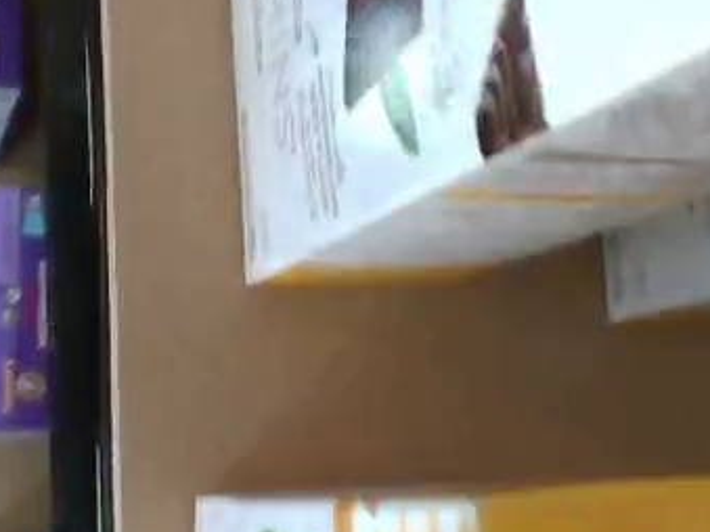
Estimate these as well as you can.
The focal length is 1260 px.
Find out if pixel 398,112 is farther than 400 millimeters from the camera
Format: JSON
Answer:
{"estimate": false}
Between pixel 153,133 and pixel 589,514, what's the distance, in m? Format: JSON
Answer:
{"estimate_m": 0.159}
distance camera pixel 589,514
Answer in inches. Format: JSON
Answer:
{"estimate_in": 5.9}
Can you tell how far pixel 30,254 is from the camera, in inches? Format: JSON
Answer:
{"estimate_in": 28.1}
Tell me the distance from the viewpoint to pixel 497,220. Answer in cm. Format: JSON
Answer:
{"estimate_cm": 22.0}
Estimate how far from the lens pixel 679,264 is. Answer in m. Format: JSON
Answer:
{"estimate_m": 0.290}
